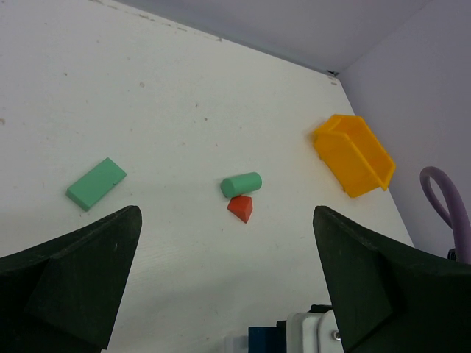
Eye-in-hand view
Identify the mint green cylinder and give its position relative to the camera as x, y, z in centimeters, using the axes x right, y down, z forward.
(0.1, 0.8, 41.7)

